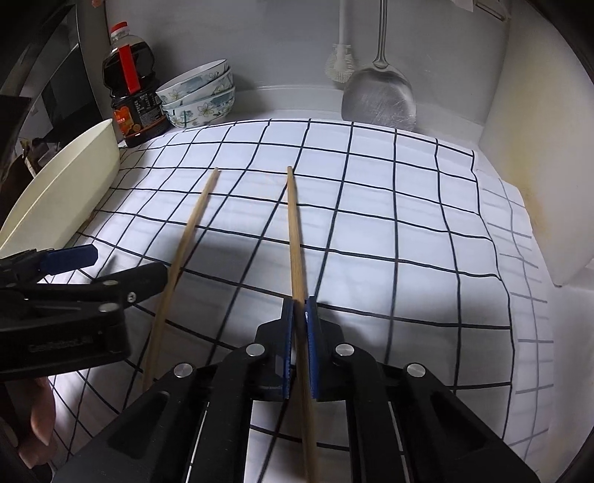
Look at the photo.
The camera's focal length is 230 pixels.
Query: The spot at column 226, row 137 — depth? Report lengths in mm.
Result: Depth: 232 millimetres.
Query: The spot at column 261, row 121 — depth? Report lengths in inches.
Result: About 9.2 inches.
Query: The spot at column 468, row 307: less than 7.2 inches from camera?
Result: yep
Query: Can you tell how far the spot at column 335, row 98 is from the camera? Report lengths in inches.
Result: About 11.4 inches from the camera.
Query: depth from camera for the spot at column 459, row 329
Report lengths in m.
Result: The spot at column 459, row 329 sits about 0.109 metres away.
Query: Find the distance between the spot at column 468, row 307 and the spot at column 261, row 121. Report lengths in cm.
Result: 27.0 centimetres or so.
